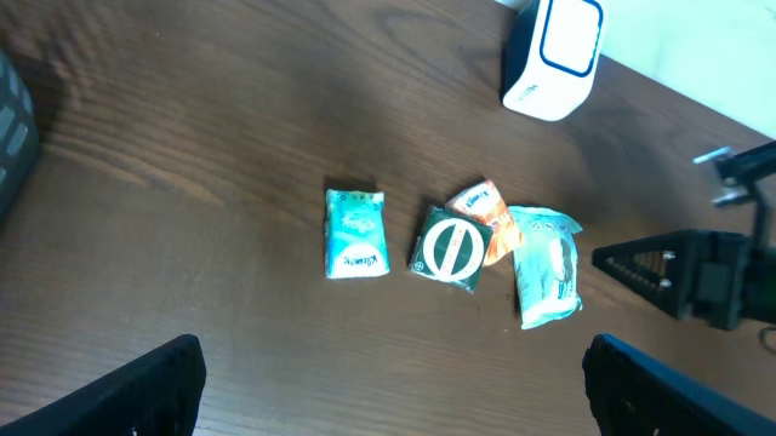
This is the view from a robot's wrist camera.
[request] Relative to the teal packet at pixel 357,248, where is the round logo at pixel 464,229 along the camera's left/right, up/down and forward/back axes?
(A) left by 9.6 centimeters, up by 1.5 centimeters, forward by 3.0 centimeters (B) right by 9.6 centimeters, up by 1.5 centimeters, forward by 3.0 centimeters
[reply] B
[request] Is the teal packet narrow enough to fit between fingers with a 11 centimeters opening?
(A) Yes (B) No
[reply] A
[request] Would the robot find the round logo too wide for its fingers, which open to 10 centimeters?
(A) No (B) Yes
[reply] A
